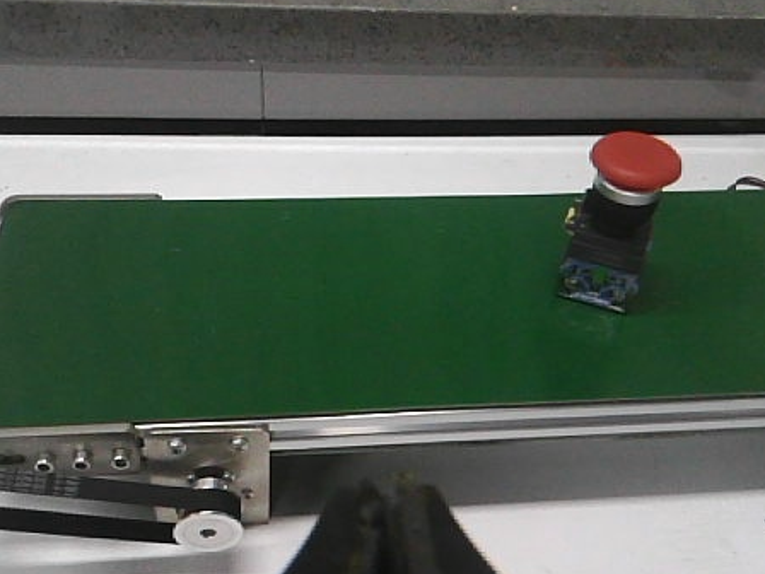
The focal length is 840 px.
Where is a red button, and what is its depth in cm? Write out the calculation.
Position in the image: (637, 161)
Endpoints: (593, 161), (680, 161)
Span in the image = 680 - 593 = 87 px
True span: about 3.8 cm
Distance = focal length * true span / span in the image = 840 * 3.8 / 87 = 36.7 cm
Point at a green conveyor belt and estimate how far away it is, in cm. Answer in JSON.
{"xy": [144, 310], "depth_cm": 38.1}
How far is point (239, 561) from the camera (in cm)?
37.5
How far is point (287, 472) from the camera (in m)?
0.41
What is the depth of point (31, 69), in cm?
56.6
